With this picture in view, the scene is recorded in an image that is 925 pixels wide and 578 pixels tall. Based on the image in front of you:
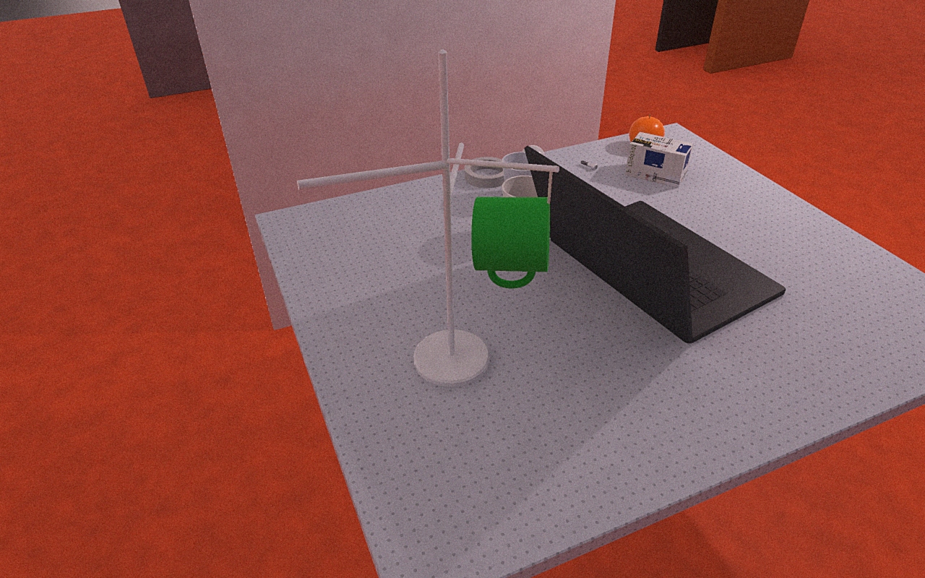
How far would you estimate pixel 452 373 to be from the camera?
98.1cm

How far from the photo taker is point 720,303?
1.105 metres

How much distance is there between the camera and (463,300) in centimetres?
113.8

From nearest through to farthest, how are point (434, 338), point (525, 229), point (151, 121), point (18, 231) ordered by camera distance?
1. point (525, 229)
2. point (434, 338)
3. point (18, 231)
4. point (151, 121)

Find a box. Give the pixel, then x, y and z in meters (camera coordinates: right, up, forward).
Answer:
(658, 159), at (0.426, 0.282, 1.419)

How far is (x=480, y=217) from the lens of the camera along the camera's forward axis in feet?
2.432

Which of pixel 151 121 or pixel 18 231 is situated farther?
pixel 151 121

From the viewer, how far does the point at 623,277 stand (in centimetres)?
109.8

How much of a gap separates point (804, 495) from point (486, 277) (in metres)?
0.964

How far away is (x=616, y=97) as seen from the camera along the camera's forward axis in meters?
3.364

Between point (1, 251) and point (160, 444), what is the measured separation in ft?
4.054

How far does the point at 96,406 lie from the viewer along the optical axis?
176.2 cm

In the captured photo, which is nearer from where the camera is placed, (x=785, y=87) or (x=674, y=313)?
(x=674, y=313)

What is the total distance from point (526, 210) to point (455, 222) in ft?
1.982

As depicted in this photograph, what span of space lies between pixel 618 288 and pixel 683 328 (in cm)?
15.6

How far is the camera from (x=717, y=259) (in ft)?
3.949

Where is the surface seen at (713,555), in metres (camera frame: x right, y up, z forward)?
(0.541, -0.574, 1.410)

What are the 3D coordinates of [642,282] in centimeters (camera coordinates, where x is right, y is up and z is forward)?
(28.9, 1.0, 104.7)
